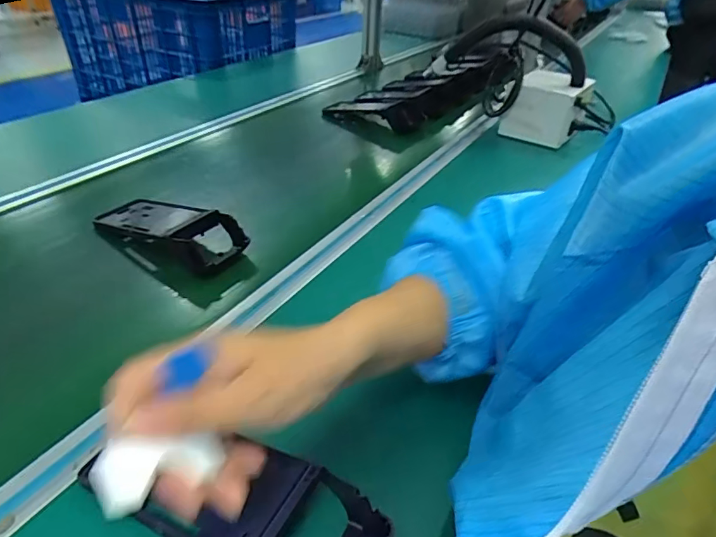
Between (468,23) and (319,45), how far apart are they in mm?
524

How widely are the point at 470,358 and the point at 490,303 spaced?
49 millimetres

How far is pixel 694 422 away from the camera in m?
0.144

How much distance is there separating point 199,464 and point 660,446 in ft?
0.628

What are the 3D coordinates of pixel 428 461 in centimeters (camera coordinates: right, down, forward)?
(5.8, 15.9, 38.9)

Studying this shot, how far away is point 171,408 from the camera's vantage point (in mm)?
224

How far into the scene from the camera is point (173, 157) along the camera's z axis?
2.718 ft

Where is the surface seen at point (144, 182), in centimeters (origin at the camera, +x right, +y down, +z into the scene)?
(-33.9, -13.7, 75.1)

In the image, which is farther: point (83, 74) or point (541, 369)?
point (83, 74)

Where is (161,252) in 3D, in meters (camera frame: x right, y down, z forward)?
(-0.234, -0.019, 0.564)

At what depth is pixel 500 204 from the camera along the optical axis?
0.370m

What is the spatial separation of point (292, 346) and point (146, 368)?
7.2 cm

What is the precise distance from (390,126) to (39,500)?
83.1cm

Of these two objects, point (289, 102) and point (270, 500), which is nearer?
point (270, 500)

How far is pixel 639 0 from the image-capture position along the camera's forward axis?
6.424 ft

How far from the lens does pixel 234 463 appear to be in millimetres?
244

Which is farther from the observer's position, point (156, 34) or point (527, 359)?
point (156, 34)

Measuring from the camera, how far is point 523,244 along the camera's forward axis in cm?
32.9

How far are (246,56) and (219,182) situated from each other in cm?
83.0

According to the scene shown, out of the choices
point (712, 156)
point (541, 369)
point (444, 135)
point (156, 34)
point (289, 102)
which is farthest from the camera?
point (156, 34)

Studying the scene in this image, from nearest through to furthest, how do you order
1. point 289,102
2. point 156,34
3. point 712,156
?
point 712,156 → point 289,102 → point 156,34

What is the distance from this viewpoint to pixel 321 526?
329 millimetres

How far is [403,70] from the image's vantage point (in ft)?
4.461
